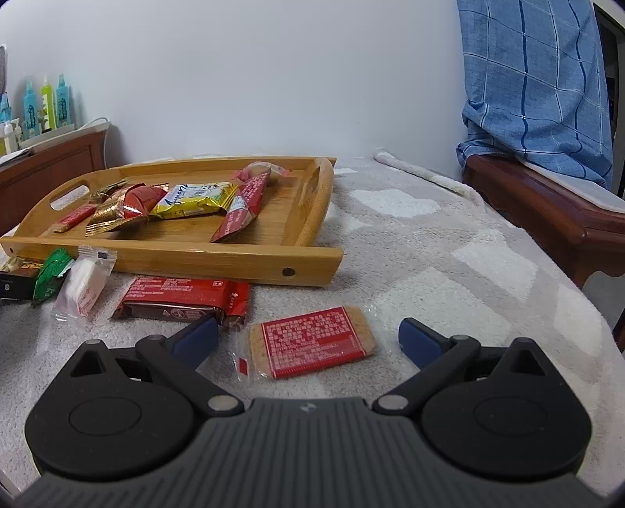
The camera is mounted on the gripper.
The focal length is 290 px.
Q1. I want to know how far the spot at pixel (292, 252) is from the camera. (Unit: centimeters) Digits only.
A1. 17.0

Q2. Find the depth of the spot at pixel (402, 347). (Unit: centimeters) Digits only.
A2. 13.4

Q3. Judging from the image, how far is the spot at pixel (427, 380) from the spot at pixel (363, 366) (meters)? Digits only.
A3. 0.079

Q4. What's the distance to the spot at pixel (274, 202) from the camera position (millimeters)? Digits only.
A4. 287

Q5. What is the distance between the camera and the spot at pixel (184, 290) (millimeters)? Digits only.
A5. 162

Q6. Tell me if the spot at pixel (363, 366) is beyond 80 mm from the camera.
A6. yes

